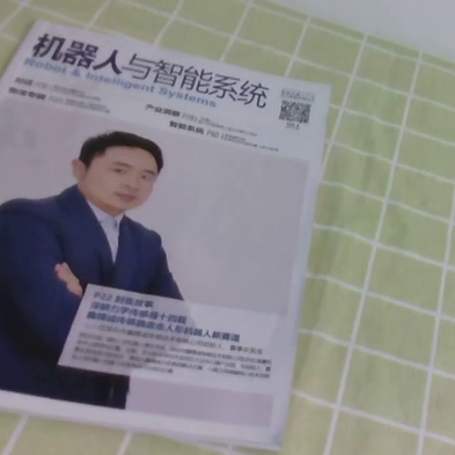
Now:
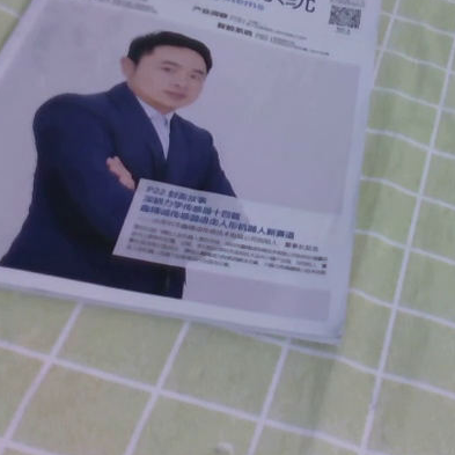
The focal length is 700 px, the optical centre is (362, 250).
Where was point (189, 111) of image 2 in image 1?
[139, 213]
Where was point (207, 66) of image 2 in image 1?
[158, 166]
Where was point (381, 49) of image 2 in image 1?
[329, 142]
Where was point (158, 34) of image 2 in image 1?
[110, 134]
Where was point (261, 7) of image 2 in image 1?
[212, 104]
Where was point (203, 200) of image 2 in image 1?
[149, 305]
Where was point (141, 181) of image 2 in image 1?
[89, 287]
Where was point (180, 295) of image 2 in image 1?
[123, 405]
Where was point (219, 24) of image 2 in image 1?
[171, 123]
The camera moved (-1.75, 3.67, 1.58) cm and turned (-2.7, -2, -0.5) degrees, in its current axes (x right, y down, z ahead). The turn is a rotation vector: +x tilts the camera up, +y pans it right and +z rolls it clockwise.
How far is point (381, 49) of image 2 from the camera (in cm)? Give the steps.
Match in image 1: (329, 142)
Lens distortion: small
Without the rotation = (329, 142) rotated by (2.7, 2, 0.5) degrees = (354, 108)
Parallax in y = 108 - 49 = 59 px
Pixels from centre = 108 - 250 = -142 px
Depth = (focal length · move down - pixels from centre · move ahead) / parallax = (700 · 3.67 - (-142) · 1.58) / 59 = (2569 - (-224.36)) / 59 = 2793.36 / 59 = 47.3 cm
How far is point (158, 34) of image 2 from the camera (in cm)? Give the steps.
Match in image 1: (110, 134)
Lens distortion: small
Without the rotation = (110, 134) rotated by (2.7, 2, 0.5) degrees = (136, 99)
Parallax in y = 99 - 34 = 65 px
Pixels from centre = 99 - 250 = -151 px
Depth = (focal length · move down - pixels from centre · move ahead) / parallax = (700 · 3.67 - (-151) · 1.58) / 65 = (2569 - (-238.58)) / 65 = 2807.58 / 65 = 43.2 cm
